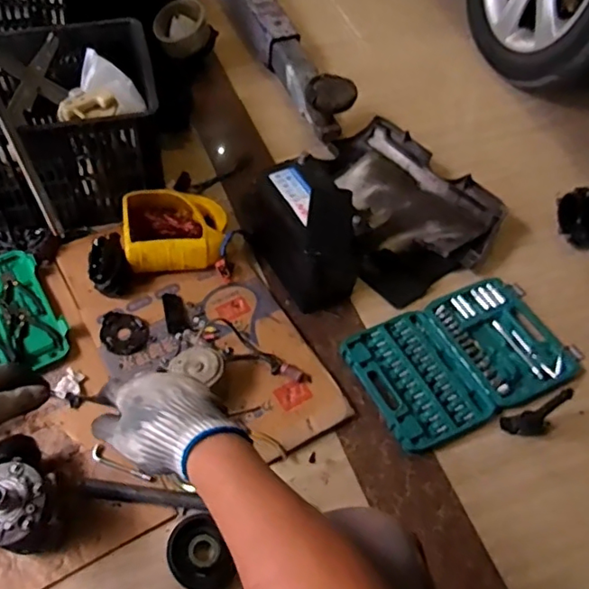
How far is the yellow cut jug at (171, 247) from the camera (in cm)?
118.7
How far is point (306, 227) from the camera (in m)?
1.052
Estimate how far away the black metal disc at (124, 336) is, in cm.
111.6
